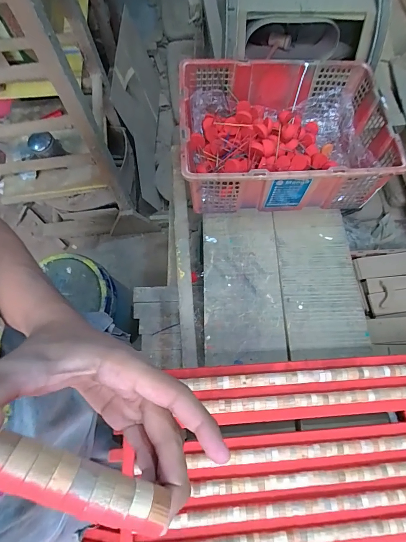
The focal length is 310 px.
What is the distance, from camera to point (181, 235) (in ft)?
2.610

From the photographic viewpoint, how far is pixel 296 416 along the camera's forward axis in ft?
1.882

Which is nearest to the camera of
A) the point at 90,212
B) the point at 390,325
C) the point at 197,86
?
the point at 197,86

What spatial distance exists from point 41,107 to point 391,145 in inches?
50.44

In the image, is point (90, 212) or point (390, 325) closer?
point (390, 325)

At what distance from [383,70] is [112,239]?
53.07 inches

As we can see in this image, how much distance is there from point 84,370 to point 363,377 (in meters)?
0.570

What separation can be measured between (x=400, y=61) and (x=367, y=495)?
5.253 feet

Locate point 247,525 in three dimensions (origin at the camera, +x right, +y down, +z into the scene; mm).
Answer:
(74, 416, 515)

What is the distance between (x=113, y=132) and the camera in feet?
4.286

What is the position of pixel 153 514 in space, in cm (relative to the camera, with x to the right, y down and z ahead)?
(-2.5, 12.6, 16.5)

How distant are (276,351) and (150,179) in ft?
3.751

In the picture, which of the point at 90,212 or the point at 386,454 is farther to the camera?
the point at 90,212

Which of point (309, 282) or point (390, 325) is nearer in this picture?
point (309, 282)

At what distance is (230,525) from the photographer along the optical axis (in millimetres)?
513

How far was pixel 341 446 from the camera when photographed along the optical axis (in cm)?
54.7

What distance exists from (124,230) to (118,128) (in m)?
0.420

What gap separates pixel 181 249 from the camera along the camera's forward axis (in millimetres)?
779

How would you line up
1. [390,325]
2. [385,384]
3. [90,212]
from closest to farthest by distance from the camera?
1. [385,384]
2. [390,325]
3. [90,212]

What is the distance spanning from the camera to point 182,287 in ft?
2.468

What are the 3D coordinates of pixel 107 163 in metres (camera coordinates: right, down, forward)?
(-0.322, -0.366, 1.072)

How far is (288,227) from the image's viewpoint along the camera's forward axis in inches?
31.13

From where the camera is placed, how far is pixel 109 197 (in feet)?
3.912
